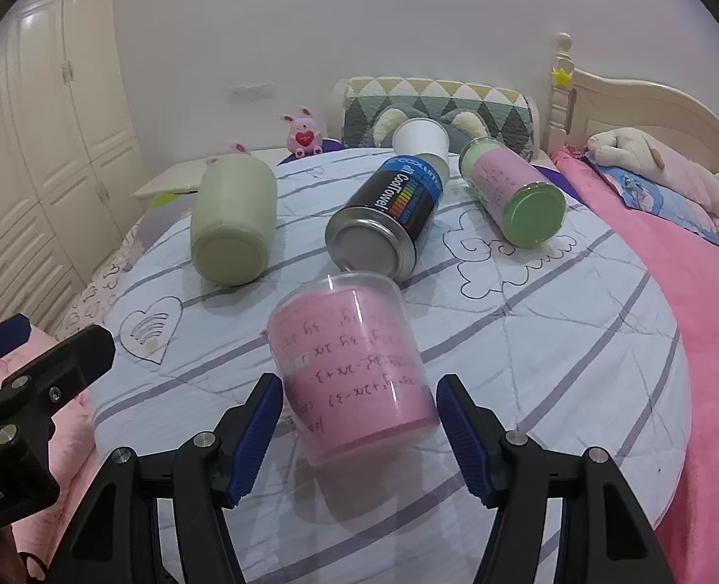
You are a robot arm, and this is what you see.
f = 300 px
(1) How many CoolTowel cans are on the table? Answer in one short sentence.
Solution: There is one CoolTowel can on the table.
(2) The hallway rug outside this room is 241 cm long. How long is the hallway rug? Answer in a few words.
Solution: 241 cm long
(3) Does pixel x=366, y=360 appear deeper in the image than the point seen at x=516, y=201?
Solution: nope
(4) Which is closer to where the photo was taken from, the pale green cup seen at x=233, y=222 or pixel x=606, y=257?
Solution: The pale green cup seen at x=233, y=222 is nearer the lens.
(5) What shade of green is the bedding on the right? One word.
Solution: Pink
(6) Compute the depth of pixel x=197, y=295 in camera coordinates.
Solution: Its depth is about 21.5cm.
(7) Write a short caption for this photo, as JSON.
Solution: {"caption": "A gripper reaching for a pink cup on a round table in a bedroom"}
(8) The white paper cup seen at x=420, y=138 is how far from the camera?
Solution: About 31.0cm from the camera.
